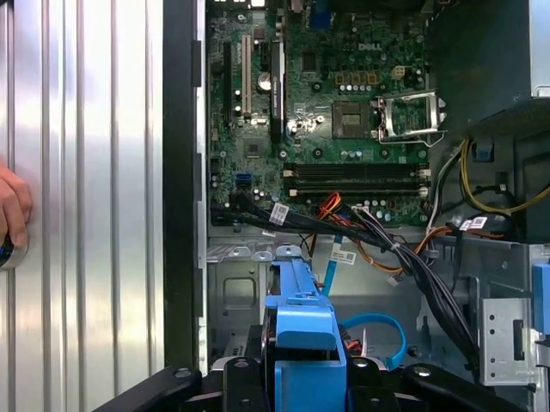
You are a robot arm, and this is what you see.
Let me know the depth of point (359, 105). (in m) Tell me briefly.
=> The distance from the camera to point (359, 105) is 0.382 meters.
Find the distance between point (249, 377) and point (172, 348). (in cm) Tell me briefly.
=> The 3D distance between point (249, 377) and point (172, 348) comes to 13.6 centimeters.
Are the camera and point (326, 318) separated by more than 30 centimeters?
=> No.
